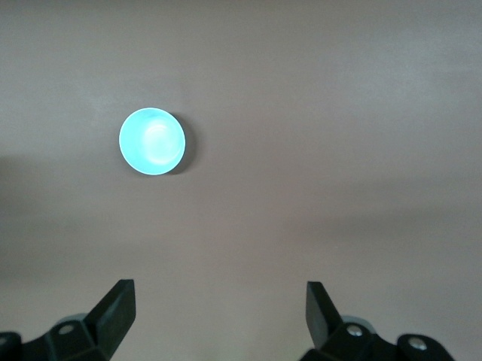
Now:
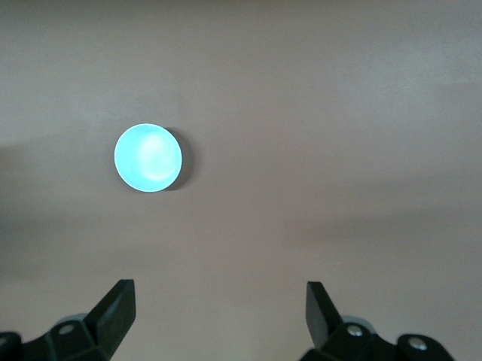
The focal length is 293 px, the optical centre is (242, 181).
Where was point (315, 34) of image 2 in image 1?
[317, 21]
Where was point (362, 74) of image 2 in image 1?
[362, 61]
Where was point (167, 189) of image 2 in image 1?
[170, 173]
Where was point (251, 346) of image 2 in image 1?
[251, 327]
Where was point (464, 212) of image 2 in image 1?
[460, 198]
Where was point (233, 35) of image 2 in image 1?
[236, 21]
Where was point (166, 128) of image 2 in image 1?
[170, 113]
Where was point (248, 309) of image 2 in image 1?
[249, 291]
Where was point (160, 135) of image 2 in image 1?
[163, 120]
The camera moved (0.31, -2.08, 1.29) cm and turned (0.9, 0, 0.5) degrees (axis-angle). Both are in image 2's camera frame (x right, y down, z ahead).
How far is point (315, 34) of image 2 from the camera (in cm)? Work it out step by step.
In image 1: (317, 21)
Lens distortion: small
Without the rotation = (317, 21) rotated by (-0.9, 0, -0.5) degrees = (315, 26)
Disparity in y = 26 - 34 = -8 px, too small to triangulate
Depth by eye: about 50.8 cm
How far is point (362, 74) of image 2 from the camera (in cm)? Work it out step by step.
In image 1: (362, 61)
Lens distortion: small
Without the rotation = (362, 61) rotated by (-0.9, 0, -0.5) degrees = (360, 65)
Disparity in y = 65 - 74 = -9 px, too small to triangulate
Depth by eye: about 51.7 cm
